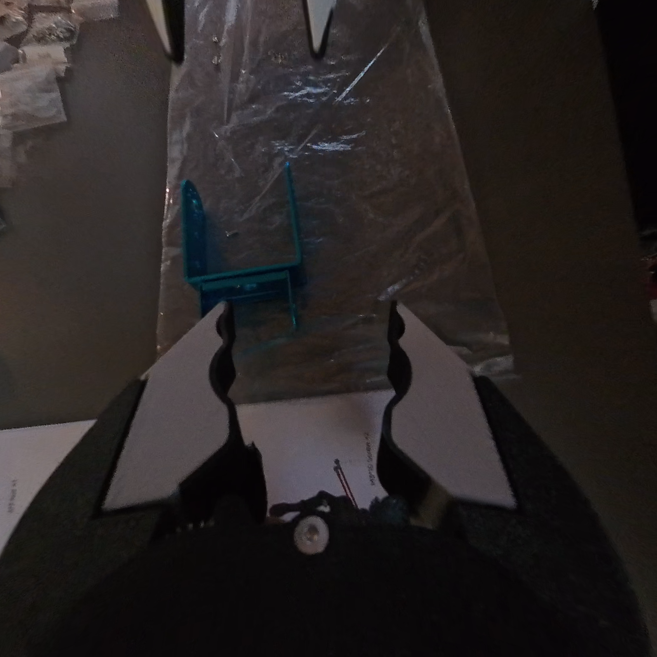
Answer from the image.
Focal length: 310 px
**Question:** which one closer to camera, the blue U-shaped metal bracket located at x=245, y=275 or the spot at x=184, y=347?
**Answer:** Closer: the spot at x=184, y=347

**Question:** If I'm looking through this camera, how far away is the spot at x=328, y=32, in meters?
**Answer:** I'd estimate 0.121 meters.

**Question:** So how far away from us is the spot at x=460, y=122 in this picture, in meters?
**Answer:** About 0.194 meters.

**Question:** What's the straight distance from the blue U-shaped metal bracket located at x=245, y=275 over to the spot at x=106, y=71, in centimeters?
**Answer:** Approximately 20.7 centimeters.

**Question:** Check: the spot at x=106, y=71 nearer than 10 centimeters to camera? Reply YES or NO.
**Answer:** NO

